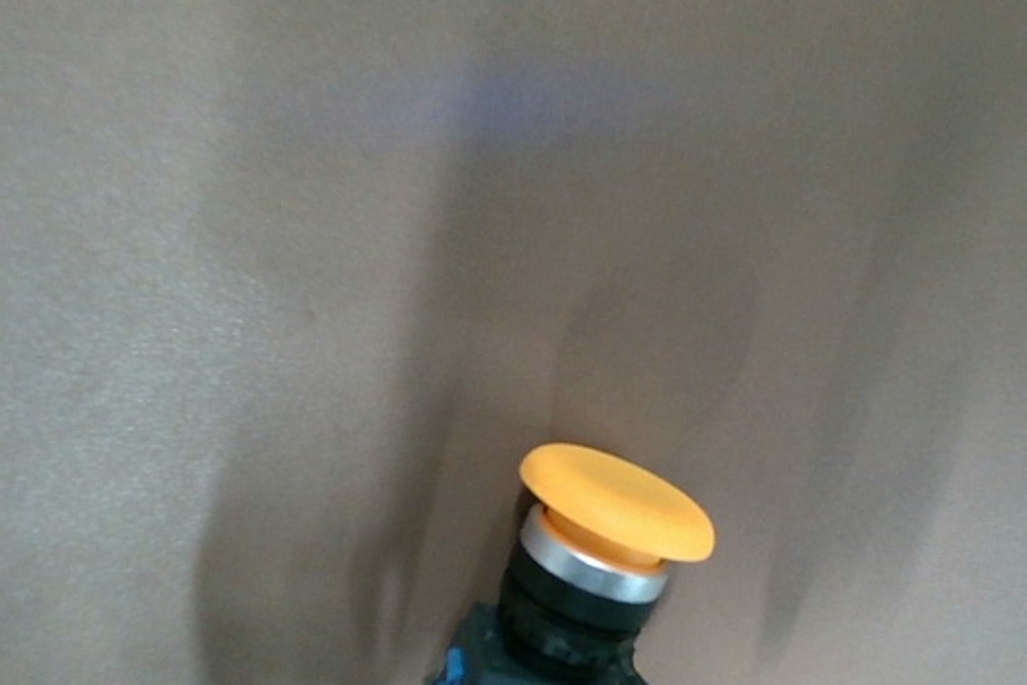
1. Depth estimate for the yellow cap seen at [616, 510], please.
13.2 centimeters.
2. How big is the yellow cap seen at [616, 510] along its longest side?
Approximately 3.8 centimeters.
